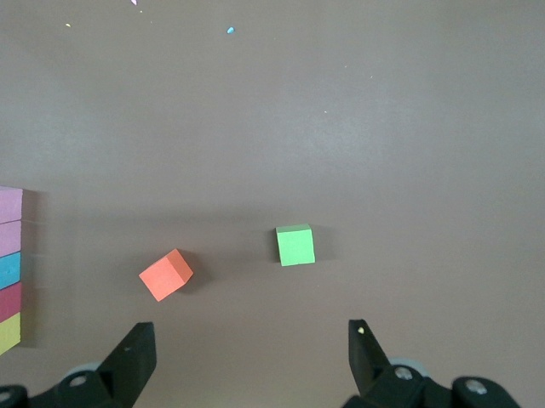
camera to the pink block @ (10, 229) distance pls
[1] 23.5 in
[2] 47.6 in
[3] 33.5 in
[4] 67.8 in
[1]
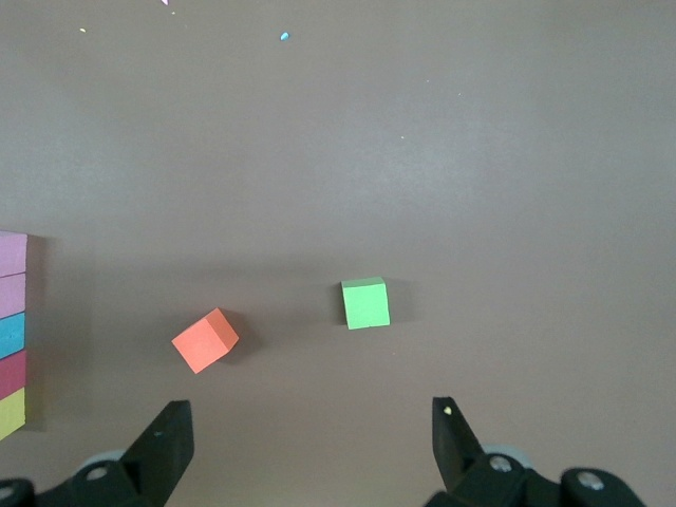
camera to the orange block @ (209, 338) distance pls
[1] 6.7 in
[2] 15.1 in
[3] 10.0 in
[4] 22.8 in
[4]
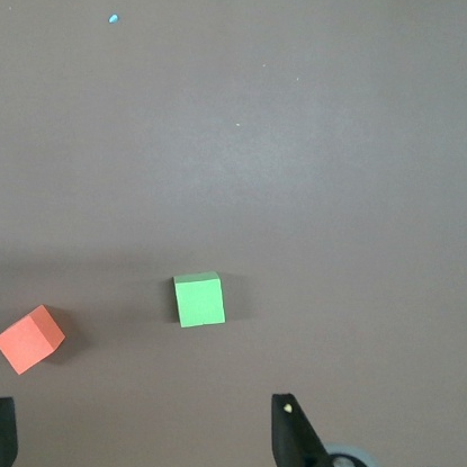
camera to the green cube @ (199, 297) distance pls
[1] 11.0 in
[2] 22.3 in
[2]
